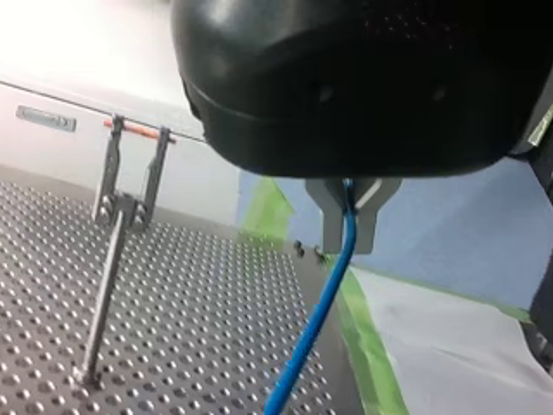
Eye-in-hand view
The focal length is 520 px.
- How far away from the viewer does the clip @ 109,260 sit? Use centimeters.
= 32.2
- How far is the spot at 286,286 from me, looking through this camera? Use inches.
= 23.0
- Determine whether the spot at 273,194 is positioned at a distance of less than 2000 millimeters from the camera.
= Yep.
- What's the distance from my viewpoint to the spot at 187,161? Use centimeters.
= 116.1
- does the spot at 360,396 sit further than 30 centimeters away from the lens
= Yep.
